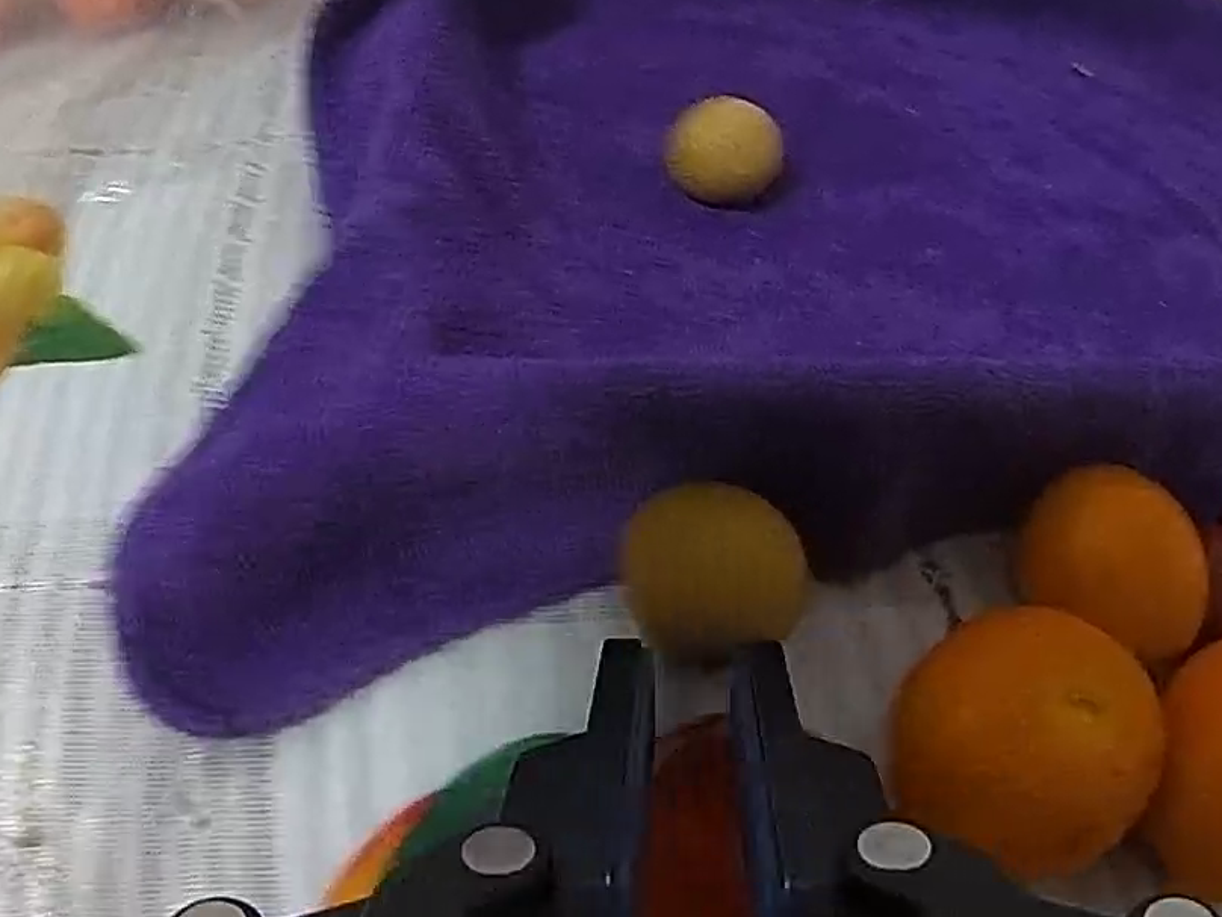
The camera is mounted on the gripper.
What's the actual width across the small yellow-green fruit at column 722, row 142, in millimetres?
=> 25
